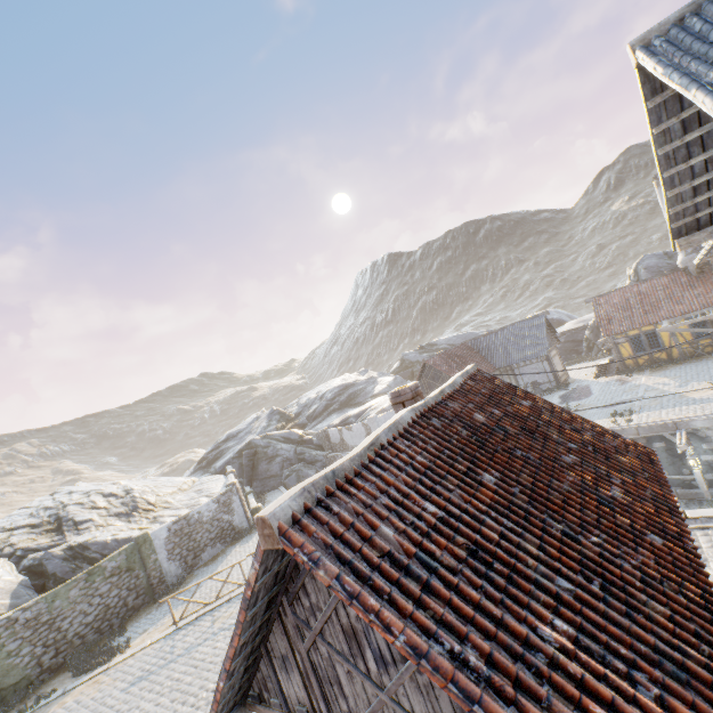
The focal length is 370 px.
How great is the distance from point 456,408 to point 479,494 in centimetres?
235

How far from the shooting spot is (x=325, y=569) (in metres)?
3.15

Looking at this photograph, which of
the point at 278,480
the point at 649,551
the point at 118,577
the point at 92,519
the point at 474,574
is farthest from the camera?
the point at 278,480

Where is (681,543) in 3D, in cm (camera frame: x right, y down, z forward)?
(453, 261, 508)

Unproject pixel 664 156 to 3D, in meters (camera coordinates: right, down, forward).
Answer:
(5.25, -3.40, 6.19)

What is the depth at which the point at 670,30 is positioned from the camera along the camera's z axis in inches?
199

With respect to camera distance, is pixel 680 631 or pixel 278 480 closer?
pixel 680 631

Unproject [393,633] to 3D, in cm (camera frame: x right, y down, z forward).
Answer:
(29, 216, 285)

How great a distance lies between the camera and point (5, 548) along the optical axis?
20.7m

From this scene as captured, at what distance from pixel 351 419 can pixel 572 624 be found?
115 ft

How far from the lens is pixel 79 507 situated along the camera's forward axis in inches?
989

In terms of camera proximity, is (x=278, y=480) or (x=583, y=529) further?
(x=278, y=480)

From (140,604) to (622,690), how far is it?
21667 millimetres

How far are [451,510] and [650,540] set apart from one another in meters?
3.00

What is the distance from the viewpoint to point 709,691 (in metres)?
3.15

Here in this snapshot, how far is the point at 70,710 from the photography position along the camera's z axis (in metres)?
12.1

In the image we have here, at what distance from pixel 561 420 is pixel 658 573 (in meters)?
4.00

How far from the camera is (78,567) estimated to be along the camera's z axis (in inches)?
727

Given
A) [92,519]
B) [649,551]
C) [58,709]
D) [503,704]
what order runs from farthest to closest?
[92,519], [58,709], [649,551], [503,704]

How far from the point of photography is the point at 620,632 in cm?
344

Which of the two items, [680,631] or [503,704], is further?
[680,631]

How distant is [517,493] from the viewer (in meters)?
5.01

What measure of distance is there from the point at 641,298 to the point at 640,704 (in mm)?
29959
